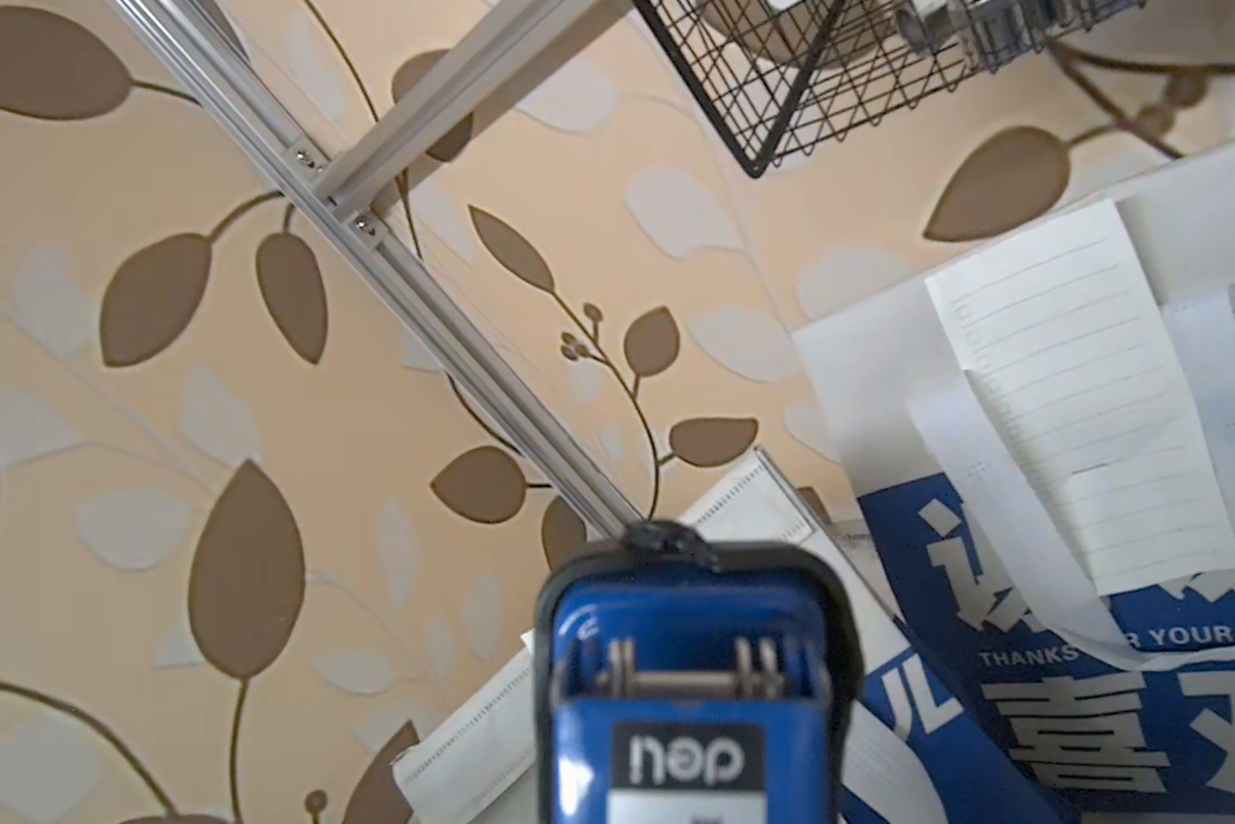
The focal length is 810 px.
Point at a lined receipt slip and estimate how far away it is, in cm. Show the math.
Pixel: (1050, 309)
Edges: (1015, 233), (1161, 581)
Apparent size = √((1161 - 1015)² + (581 - 233)²) = 377 px
Real size ≈ 13.8 cm
Distance = focal length · real size / apparent size = 810 · 13.8 / 377 = 29.6 cm
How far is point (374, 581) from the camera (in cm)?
70.4
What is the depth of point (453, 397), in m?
0.768
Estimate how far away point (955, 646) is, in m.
0.379
